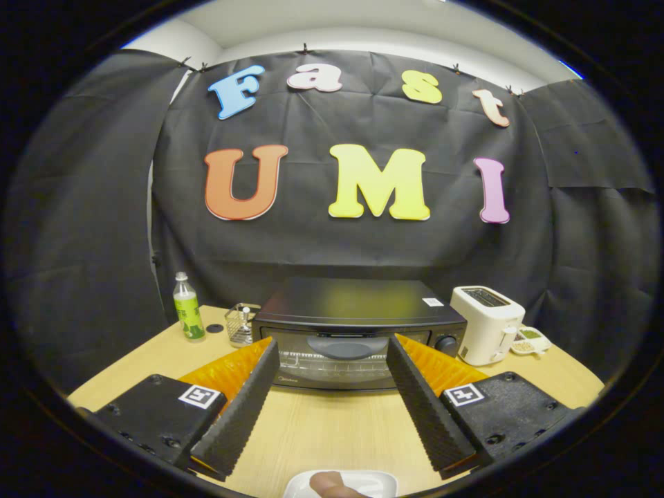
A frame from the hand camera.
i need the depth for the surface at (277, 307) 0.336 metres
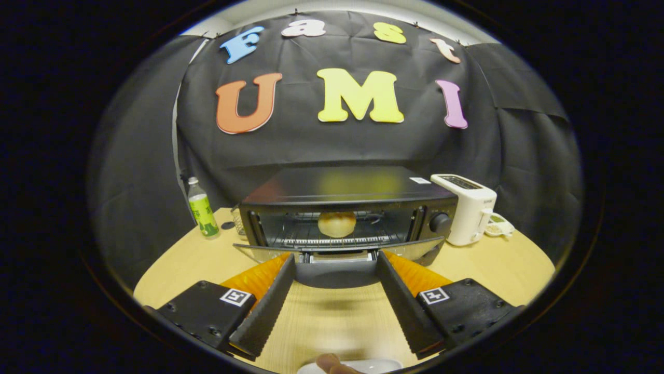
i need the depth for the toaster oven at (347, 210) 0.209 metres
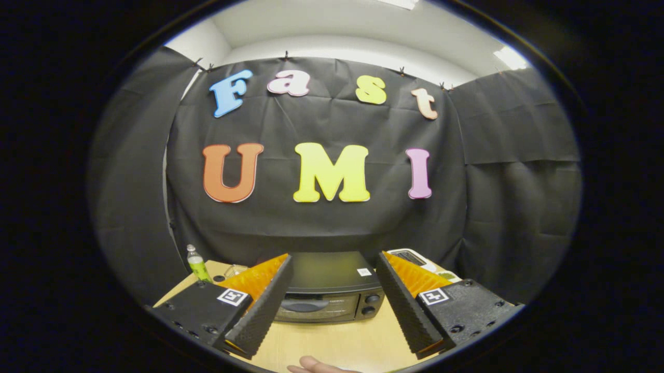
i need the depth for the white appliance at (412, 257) 0.510 metres
